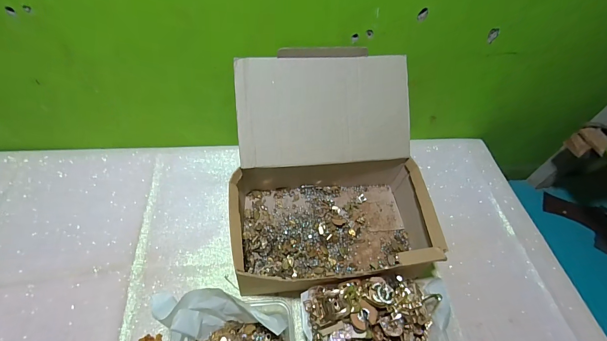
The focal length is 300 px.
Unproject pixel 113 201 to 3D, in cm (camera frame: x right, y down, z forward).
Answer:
(-36.6, 5.9, 58.0)

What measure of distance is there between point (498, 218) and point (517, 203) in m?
0.06

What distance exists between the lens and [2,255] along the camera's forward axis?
0.50 metres

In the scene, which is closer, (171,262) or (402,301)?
(402,301)

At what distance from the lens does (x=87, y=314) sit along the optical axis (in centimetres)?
46.5

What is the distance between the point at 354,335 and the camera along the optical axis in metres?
0.43

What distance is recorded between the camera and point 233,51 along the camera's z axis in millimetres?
547

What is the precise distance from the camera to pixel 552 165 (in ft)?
2.61

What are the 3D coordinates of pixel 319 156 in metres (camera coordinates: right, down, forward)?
(0.028, -0.025, 0.553)

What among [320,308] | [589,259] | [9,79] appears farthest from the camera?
[589,259]

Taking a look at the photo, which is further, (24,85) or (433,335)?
(24,85)

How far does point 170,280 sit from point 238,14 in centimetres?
46.5

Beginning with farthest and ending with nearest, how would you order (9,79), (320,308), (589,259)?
(589,259) > (9,79) > (320,308)

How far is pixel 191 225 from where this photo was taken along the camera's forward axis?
0.57 meters

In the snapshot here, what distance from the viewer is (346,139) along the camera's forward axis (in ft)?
1.82

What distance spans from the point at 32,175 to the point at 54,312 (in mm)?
284

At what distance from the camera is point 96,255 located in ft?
1.70

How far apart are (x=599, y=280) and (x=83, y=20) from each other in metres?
1.18

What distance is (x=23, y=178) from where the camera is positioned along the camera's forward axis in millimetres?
582

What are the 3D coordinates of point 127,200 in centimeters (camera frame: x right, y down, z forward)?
(-33.9, 5.8, 58.4)

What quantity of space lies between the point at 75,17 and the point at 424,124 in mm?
669

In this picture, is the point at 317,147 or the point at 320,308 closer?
the point at 320,308

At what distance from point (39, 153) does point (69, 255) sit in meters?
0.26
